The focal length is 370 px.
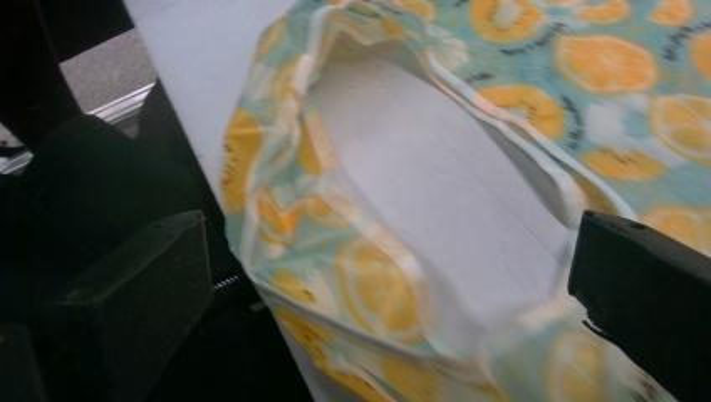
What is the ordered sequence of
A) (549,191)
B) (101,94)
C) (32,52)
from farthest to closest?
(101,94) → (32,52) → (549,191)

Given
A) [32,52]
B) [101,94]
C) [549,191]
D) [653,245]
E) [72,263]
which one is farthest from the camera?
[101,94]

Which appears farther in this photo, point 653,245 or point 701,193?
point 701,193

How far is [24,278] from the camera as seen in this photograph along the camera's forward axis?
203 mm

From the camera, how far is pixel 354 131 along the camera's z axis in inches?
7.47

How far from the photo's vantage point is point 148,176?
0.23 metres

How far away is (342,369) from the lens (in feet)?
0.39

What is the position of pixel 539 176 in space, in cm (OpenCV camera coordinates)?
(8.2, -1.1, 16.2)

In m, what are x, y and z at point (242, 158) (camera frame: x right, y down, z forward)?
(-0.047, -0.018, 0.151)

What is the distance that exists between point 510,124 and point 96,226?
0.778 ft

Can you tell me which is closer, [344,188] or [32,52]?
[344,188]

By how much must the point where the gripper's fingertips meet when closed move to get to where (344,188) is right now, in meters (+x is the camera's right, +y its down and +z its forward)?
(-0.014, -0.012, 0.060)

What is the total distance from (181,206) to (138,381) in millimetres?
171

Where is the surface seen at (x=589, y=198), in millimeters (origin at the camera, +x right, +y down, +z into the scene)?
(98, -1, 151)

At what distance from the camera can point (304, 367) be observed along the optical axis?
137 millimetres

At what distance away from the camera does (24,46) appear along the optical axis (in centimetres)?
34.0

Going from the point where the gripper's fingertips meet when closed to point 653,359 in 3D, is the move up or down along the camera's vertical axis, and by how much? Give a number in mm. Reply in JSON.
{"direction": "down", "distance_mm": 23}

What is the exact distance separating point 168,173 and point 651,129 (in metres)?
0.26

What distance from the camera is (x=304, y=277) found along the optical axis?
0.13 metres

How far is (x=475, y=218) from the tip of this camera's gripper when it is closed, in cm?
6.3

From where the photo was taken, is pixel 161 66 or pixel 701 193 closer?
pixel 701 193

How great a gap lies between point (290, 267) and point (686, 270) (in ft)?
0.35

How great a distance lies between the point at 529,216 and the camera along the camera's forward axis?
15.5 centimetres

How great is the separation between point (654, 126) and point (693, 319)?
0.15 meters

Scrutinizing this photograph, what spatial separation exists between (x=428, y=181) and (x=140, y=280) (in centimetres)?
13.2

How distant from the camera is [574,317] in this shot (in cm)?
12.2

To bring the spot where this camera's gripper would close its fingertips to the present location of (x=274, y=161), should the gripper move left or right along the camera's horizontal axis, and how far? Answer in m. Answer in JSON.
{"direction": "left", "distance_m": 0.043}
